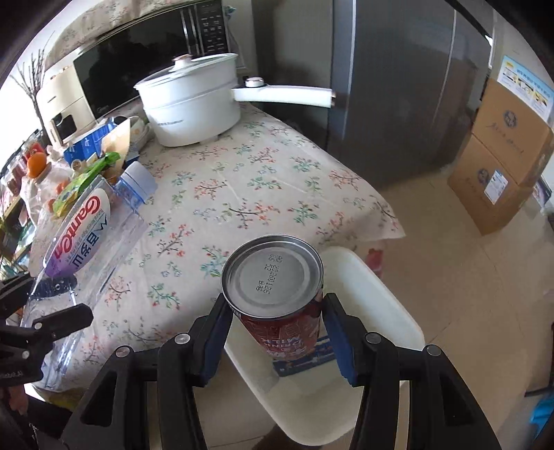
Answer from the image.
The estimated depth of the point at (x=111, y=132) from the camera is 306 millimeters.
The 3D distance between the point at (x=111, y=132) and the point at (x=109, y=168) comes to 124 millimeters.
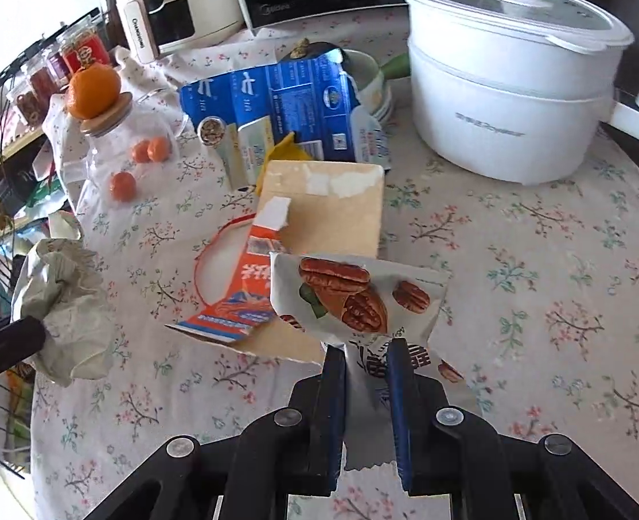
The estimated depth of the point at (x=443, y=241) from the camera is 302 millimeters.
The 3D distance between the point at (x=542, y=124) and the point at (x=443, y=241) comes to 140 millimeters.
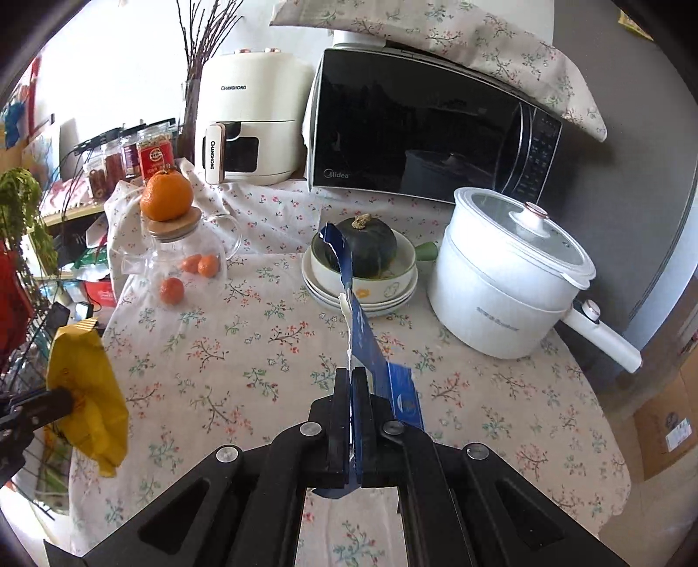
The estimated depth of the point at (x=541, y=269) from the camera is 234 millimeters.
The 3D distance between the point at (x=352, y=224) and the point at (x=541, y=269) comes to 246 millimeters.
